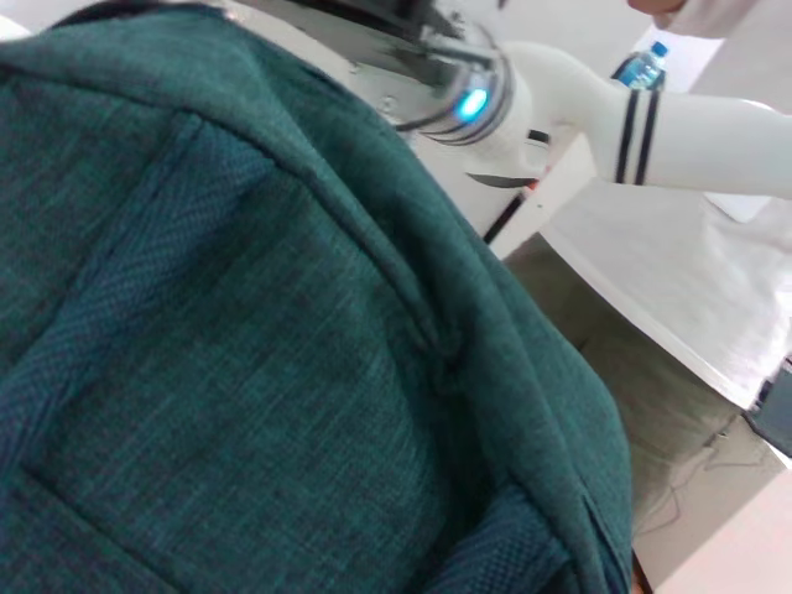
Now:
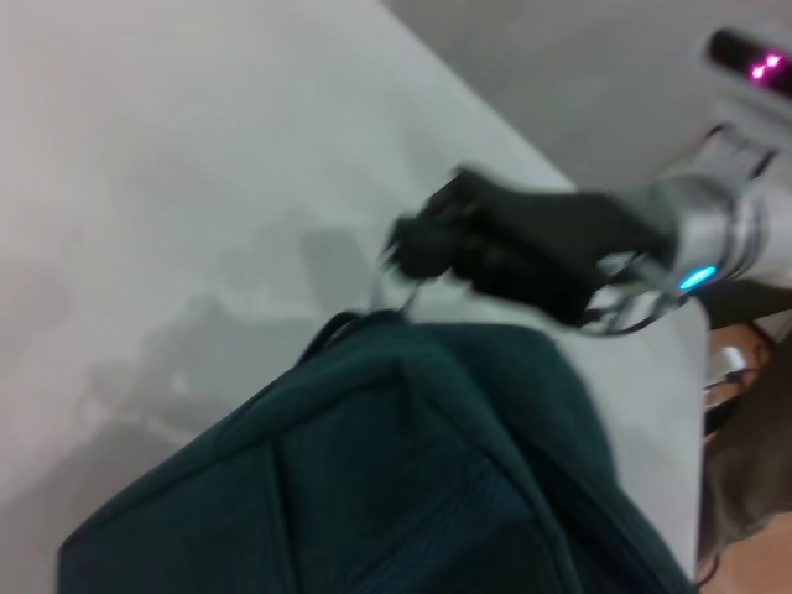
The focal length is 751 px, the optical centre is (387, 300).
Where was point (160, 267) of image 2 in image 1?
out of view
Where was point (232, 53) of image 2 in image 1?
out of view
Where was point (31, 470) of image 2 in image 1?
out of view
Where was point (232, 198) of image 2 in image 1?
out of view
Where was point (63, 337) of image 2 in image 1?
out of view
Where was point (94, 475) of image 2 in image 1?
out of view
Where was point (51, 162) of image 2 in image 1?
out of view
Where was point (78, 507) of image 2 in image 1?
out of view
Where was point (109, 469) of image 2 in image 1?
out of view
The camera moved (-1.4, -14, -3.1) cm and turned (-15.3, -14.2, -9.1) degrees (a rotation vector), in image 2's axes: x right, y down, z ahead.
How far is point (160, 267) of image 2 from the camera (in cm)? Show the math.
Match in image 1: out of view, so can't triangulate
Depth ≈ 40.7 cm
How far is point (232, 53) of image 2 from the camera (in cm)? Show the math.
Match in image 1: out of view, so can't triangulate
Depth ≈ 55.3 cm
